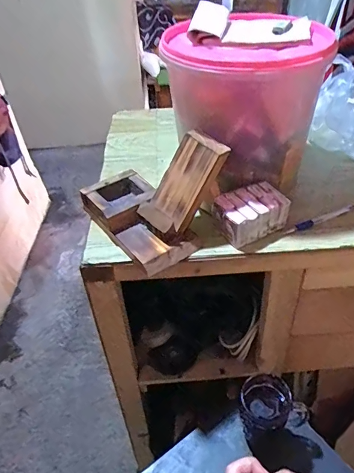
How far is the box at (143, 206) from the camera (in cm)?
60.5
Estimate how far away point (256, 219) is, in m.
0.590
